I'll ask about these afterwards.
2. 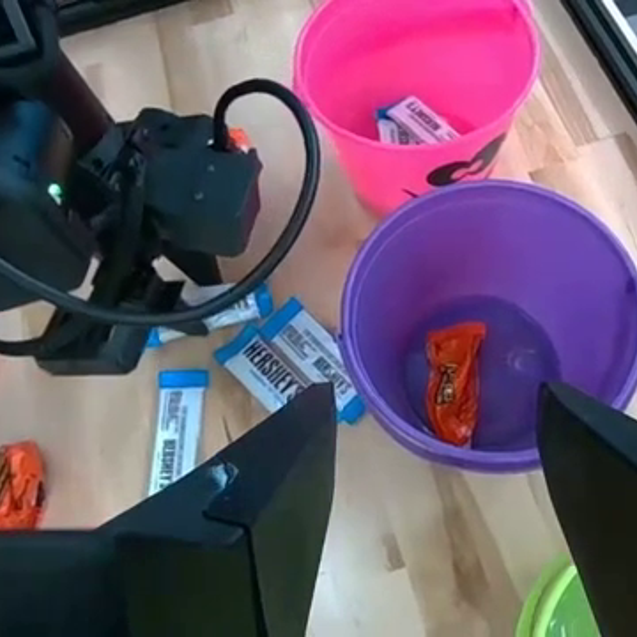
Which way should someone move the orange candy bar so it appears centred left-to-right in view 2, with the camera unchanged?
left
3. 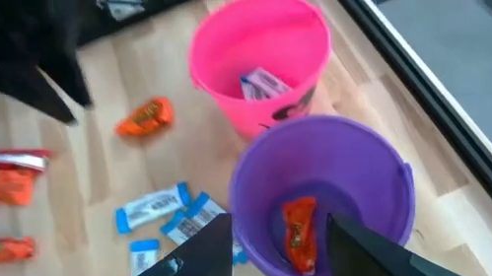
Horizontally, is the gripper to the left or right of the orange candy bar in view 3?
right
